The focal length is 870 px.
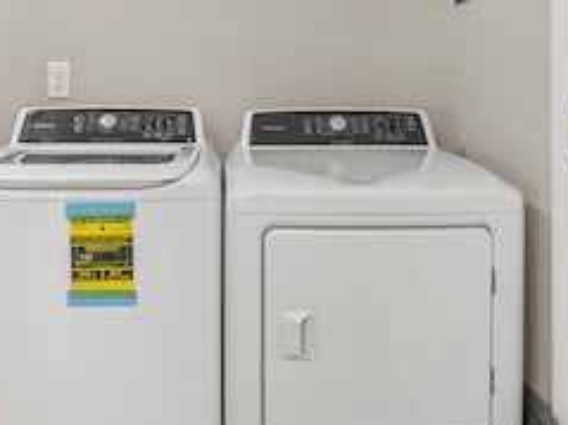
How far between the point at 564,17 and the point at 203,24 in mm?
1166

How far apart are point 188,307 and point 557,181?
806 millimetres

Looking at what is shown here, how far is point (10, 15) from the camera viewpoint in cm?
253

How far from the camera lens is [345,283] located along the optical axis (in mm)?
1834

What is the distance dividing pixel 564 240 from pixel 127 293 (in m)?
0.90

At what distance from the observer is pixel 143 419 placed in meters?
1.87

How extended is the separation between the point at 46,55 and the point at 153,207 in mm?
981

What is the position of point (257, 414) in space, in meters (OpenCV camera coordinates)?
(-0.06, 0.42, 1.88)

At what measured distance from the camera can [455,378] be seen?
1877 mm

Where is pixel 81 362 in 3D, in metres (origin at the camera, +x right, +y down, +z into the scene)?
(-0.42, 0.31, 1.84)

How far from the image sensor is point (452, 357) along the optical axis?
1.87m

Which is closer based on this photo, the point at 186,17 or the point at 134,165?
the point at 134,165

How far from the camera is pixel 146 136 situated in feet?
7.85

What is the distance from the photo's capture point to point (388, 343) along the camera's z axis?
1.86 meters

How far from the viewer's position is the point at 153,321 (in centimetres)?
184

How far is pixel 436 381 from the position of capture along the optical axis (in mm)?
1874

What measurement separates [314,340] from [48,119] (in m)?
1.04

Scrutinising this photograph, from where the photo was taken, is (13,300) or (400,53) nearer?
(13,300)

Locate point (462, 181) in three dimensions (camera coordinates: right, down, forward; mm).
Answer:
(387, -72, 1922)

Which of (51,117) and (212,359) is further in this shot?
(51,117)

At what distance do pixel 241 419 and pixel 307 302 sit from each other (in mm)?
287
